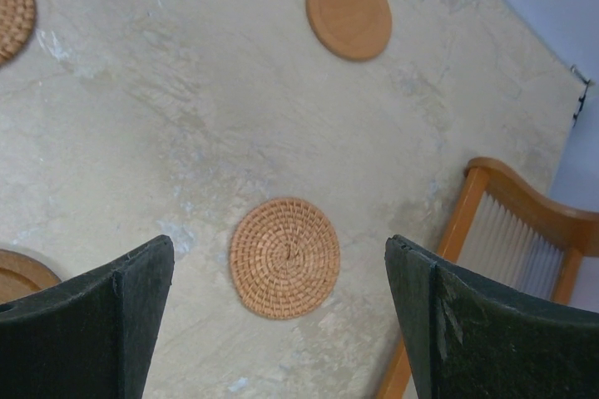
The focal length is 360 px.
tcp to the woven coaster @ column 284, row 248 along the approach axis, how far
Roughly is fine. Approx. 8 cm
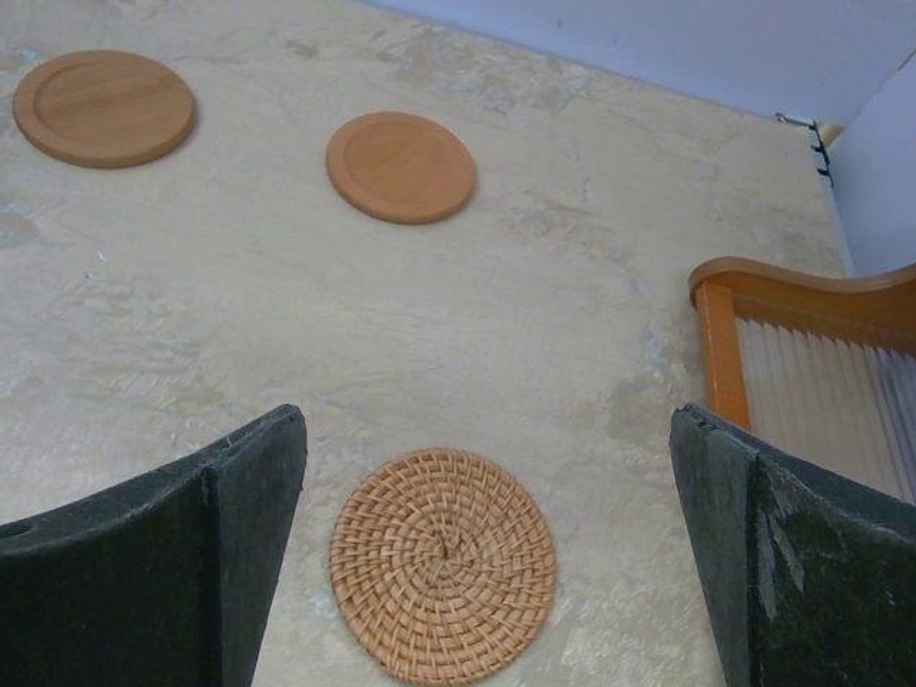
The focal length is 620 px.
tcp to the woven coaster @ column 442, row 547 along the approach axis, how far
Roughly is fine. Approx. 2 cm
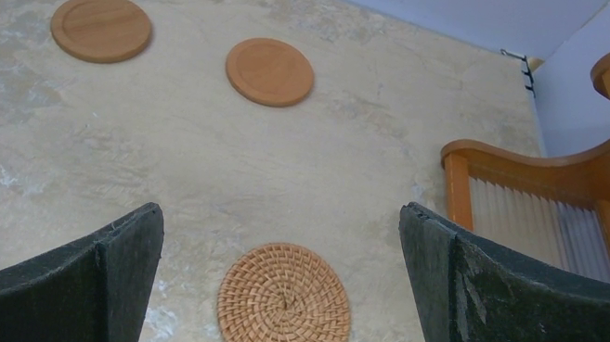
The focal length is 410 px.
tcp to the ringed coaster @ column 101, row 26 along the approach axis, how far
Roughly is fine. Approx. 27 cm
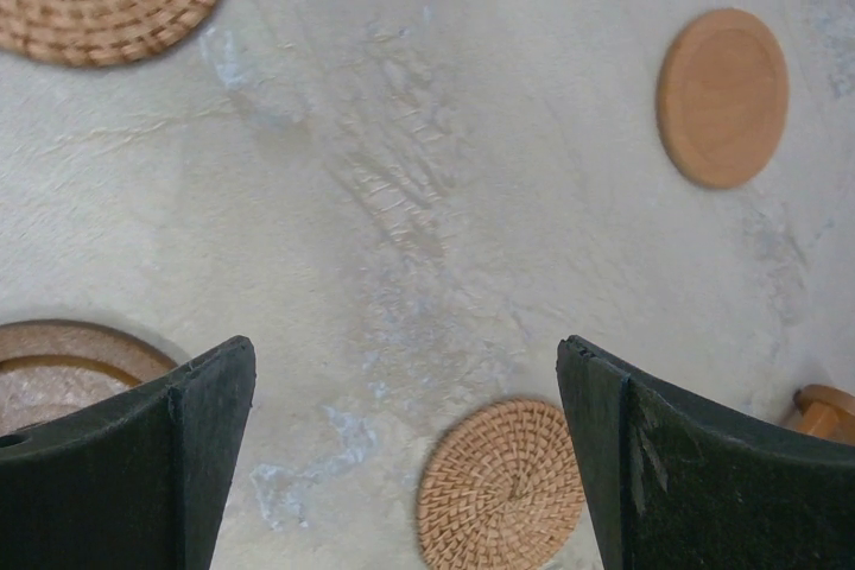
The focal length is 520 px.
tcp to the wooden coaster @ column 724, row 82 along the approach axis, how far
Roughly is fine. Approx. 17 cm
